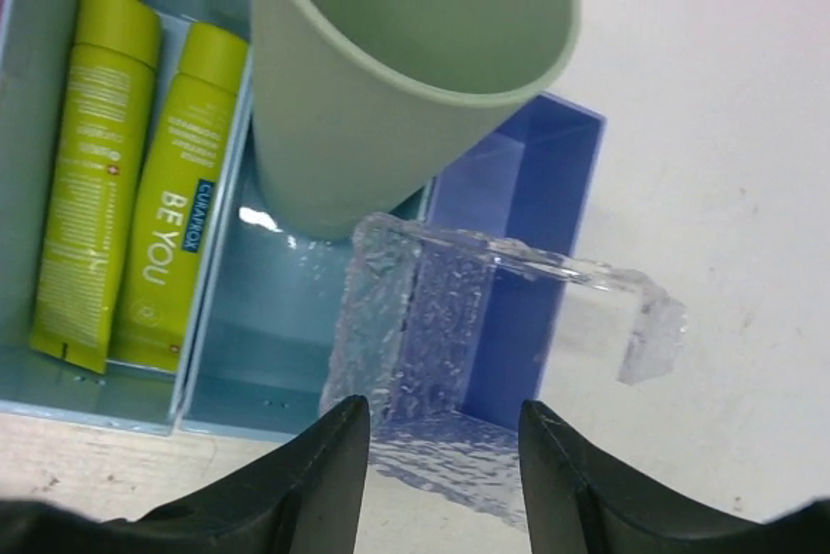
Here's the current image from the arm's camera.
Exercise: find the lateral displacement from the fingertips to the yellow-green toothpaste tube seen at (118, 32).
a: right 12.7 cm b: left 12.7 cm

b

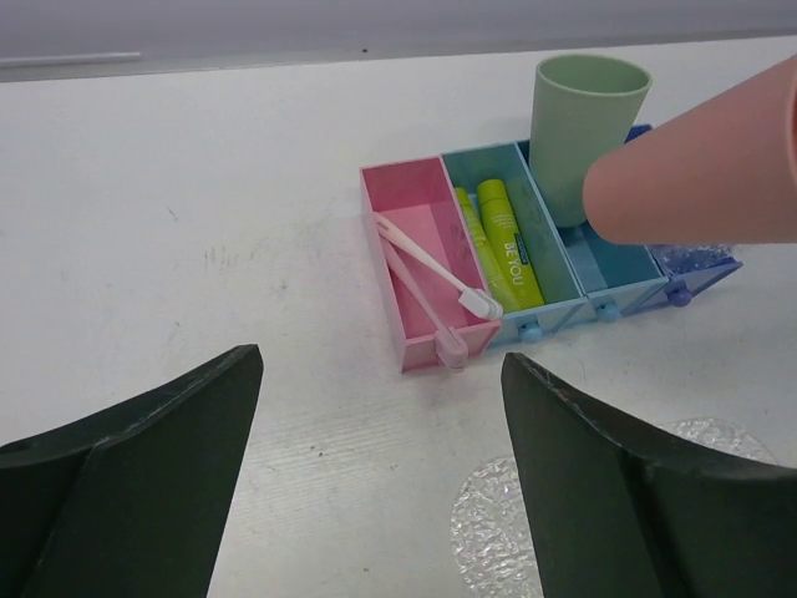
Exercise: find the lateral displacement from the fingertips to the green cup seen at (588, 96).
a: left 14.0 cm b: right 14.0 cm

b

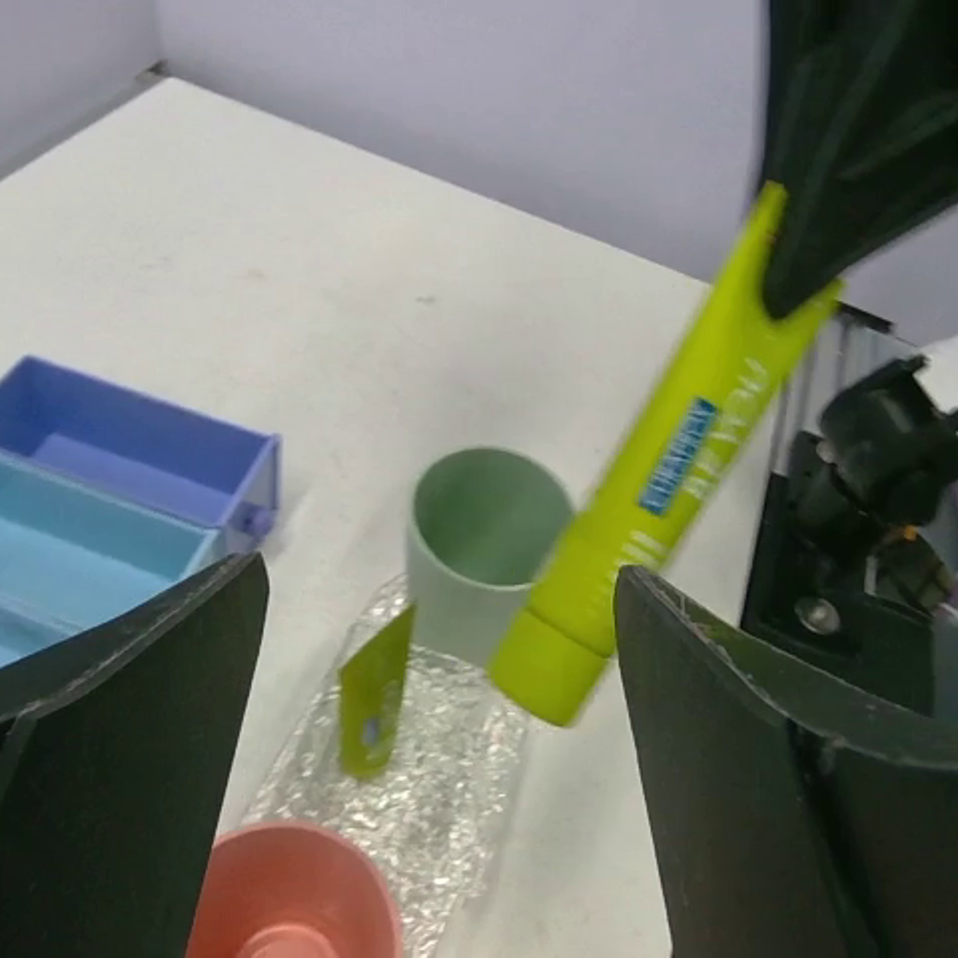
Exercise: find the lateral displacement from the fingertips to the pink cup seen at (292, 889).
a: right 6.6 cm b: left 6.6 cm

b

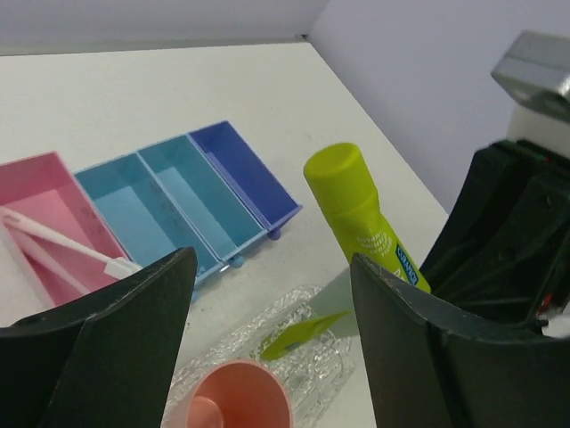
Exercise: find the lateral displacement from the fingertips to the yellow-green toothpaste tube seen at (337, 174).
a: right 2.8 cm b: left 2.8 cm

a

